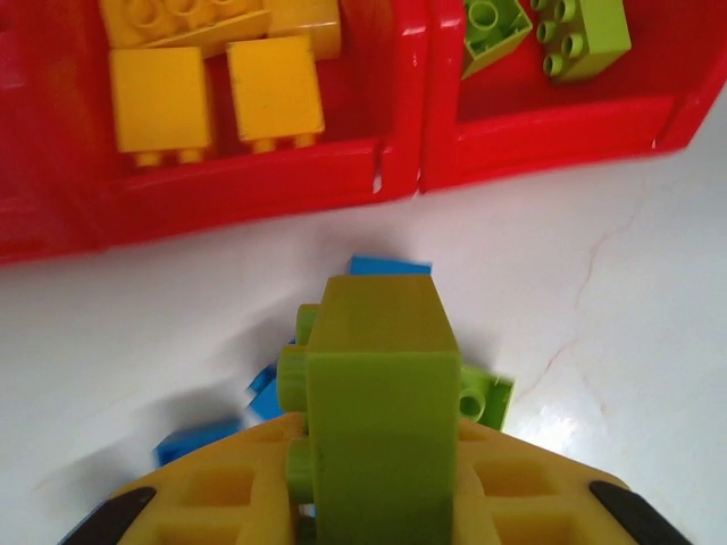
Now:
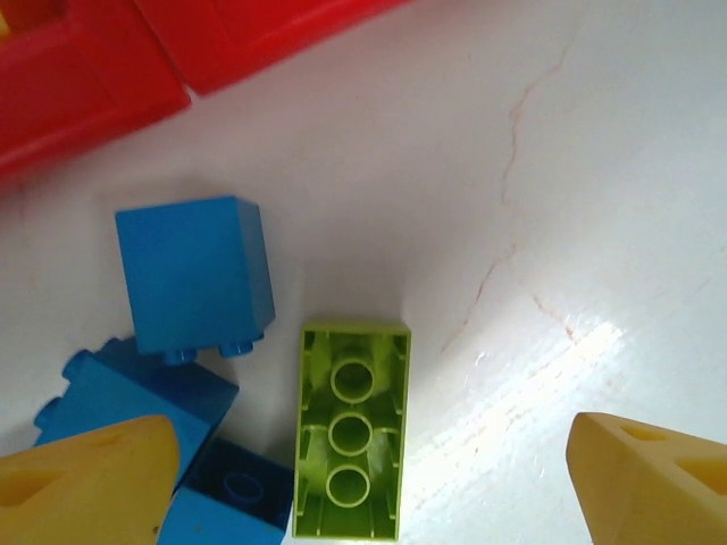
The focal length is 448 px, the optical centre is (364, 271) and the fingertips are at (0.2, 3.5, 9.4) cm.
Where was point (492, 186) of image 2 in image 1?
[570, 295]
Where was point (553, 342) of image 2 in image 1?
[591, 410]
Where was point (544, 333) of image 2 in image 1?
[586, 403]
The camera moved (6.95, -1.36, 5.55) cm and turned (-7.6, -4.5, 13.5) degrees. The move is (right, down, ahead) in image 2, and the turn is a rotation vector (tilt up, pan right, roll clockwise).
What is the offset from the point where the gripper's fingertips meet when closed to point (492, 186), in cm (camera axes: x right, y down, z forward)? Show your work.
In image 1: (570, 295)
Lens distortion: small
With the camera's turn undone = (570, 295) rotated by (7.6, 4.5, -13.5) degrees = (609, 180)
Parallax in x = 609 − 492 = 117 px
Pixels from centre = 609 − 364 = 245 px
Depth = (focal length × move right − pixels from centre × move ahead) ÷ parallax = (448 × 6.95 − 245 × 5.55) ÷ 117 = (3113.6 − 1359.75) ÷ 117 = 1753.85 ÷ 117 = 15.0 cm
Right of the camera = (x − centre x) × depth ÷ focal length = (492 − 364) × 15.0 ÷ 448 = 4.3 cm
Down from the camera = (y − centre y) × depth ÷ focal length = (186 − 271) × 15.0 ÷ 448 = -2.8 cm
From the fingertips = (right, down, depth) − fingertips = (4.3, -2.8, 15.0) − (0.2, 3.5, 9.4) = (4.1, -6.3, 5.6) cm
If I closed now, would that point be between the fingertips? no
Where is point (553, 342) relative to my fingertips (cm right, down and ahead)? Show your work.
In image 1: (591, 410)
Lens distortion: small
With the camera's turn undone = (591, 410) rotated by (7.6, 4.5, -13.5) degrees = (651, 291)
Parallax in x = 651 − 553 = 98 px
Pixels from centre = 651 − 364 = 287 px
Depth = (focal length × move right − pixels from centre × move ahead) ÷ parallax = (448 × 6.95 − 287 × 5.55) ÷ 98 = (3113.6 − 1592.85) ÷ 98 = 1520.75 ÷ 98 = 15.5 cm
Right of the camera = (x − centre x) × depth ÷ focal length = (553 − 364) × 15.5 ÷ 448 = 6.5 cm
Down from the camera = (y − centre y) × depth ÷ focal length = (342 − 271) × 15.5 ÷ 448 = 2.5 cm
From the fingertips = (right, down, depth) − fingertips = (6.5, 2.5, 15.5) − (0.2, 3.5, 9.4) = (6.3, -1.0, 6.1) cm
If I closed now, would that point be between the fingertips? no
